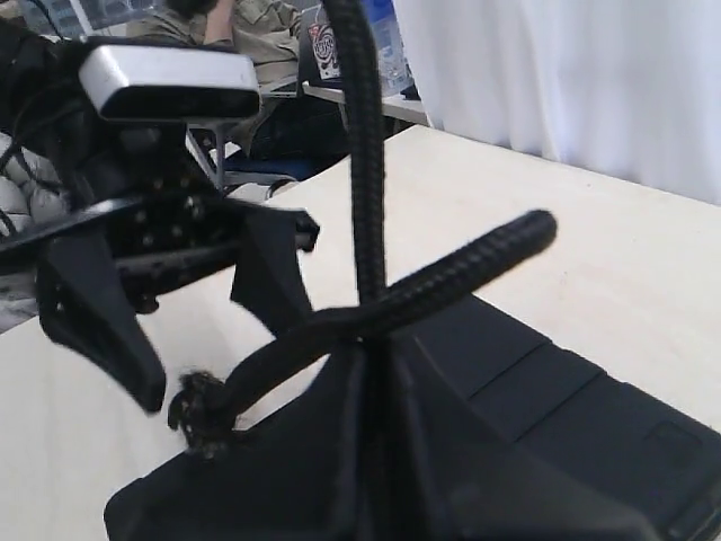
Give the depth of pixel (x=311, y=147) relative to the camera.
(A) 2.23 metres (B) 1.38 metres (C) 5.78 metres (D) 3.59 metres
(B)

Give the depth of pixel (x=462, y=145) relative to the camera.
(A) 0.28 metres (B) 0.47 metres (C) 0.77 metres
(C)

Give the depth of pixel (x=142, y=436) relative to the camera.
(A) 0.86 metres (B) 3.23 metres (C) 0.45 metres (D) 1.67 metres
(C)

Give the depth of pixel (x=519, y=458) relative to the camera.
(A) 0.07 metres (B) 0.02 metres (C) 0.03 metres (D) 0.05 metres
(A)

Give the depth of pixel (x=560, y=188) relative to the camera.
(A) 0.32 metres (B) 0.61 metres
(B)

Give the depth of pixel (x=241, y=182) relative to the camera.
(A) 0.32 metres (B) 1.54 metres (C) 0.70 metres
(B)

